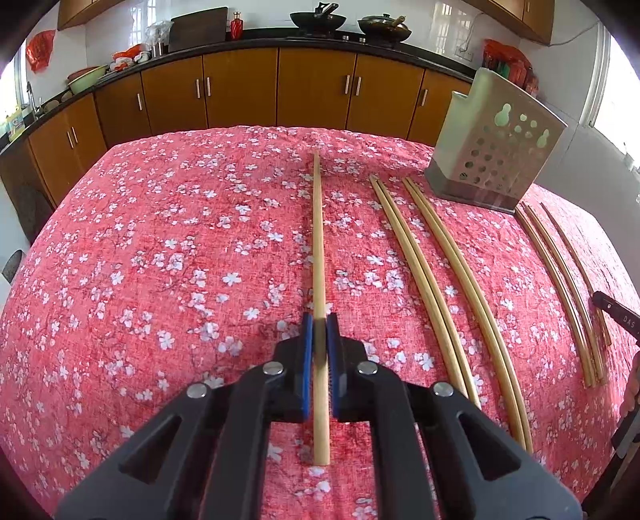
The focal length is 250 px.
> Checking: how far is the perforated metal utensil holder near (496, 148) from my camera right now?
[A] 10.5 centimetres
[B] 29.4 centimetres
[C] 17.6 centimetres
[C]
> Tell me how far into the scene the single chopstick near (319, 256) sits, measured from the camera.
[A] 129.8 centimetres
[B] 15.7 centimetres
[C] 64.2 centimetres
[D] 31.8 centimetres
[B]
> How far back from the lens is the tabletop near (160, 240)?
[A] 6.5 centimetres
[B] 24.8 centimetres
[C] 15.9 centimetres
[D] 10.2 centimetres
[C]
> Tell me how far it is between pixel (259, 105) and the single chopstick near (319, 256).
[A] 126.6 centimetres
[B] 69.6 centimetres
[A]
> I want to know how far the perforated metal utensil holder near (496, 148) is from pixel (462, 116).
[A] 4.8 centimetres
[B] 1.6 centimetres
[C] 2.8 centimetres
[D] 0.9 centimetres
[A]
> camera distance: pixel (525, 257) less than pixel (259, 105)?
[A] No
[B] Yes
[B]
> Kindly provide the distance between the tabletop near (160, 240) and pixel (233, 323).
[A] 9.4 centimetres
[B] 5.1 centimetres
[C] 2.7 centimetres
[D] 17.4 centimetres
[A]
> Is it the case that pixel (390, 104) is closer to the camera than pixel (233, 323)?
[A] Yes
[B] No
[B]
